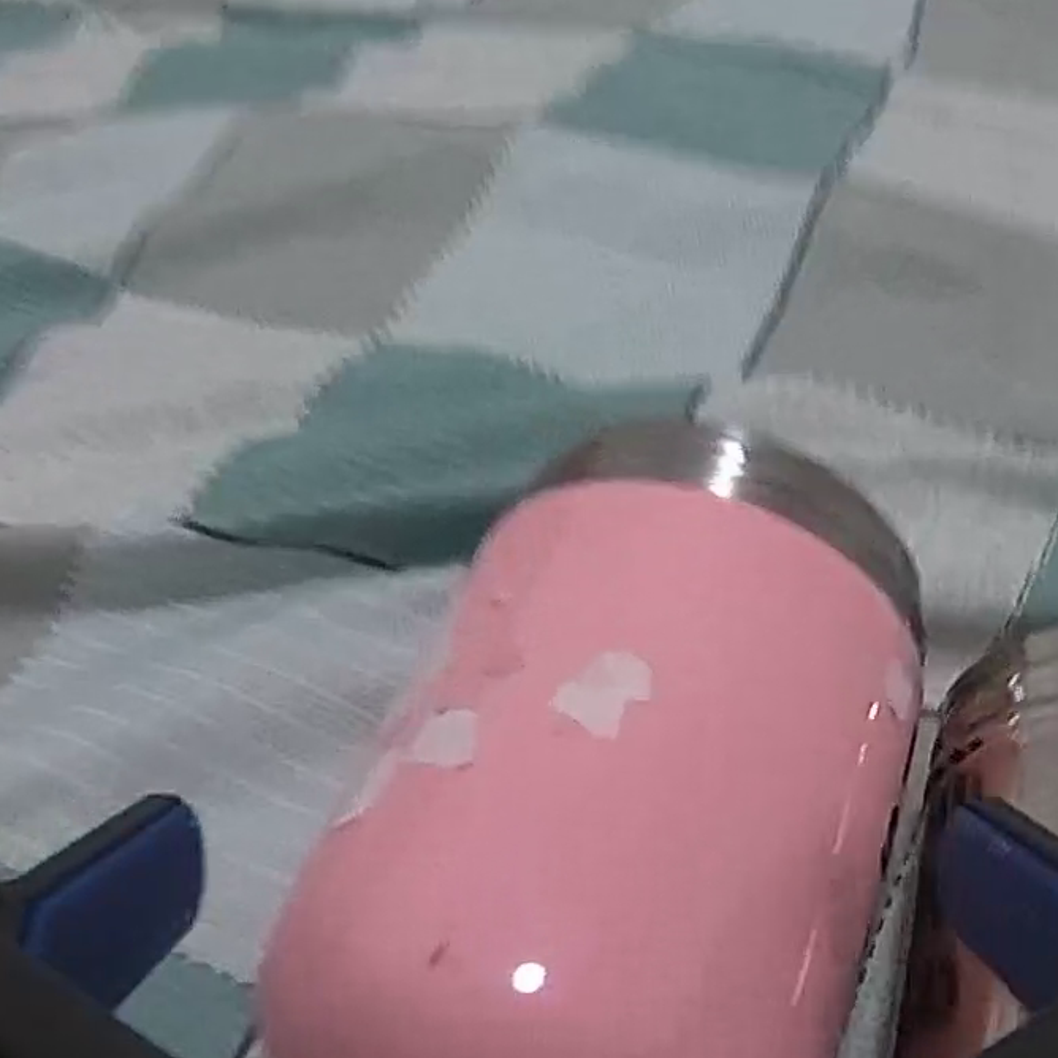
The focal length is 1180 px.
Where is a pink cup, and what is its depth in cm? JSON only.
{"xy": [597, 881], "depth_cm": 13.6}
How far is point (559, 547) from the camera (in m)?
0.17
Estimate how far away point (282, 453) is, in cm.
28.3
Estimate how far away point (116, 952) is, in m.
0.11
